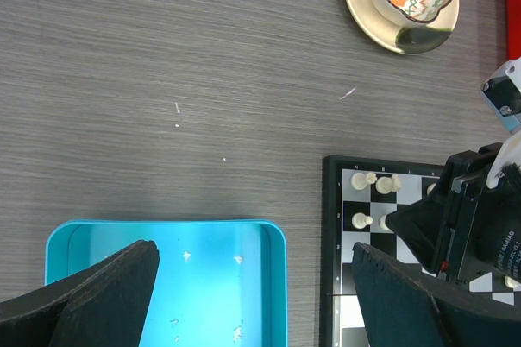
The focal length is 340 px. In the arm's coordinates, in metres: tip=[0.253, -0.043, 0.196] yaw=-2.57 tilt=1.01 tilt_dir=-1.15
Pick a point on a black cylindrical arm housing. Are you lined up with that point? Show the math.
Black cylindrical arm housing: at (511, 250)
Where the gripper would land if lowered straight down: (211, 248)
Gap right in the image ≈ 0.169 m
Gap up in the image ≈ -0.001 m
Image right, in the arm's axes = (cos(yaw), sin(yaw)) = (cos(-2.57), sin(-2.57)) = (-0.841, -0.541)
Image up, in the arm's axes = (-sin(yaw), cos(yaw)) = (0.541, -0.841)
Move = gap right * image right + gap up * image up = 0.169 * (-0.841, -0.541) + (-0.001) * (0.541, -0.841) = (-0.143, -0.091) m
Target = tip + move = (0.253, -0.043) + (-0.143, -0.091) = (0.110, -0.134) m
Distance to move = sqrt((-0.143)^2 + (-0.091)^2) = 0.169 m
Lined up (within 0.02 m)? 0.169 >= 0.02, so no
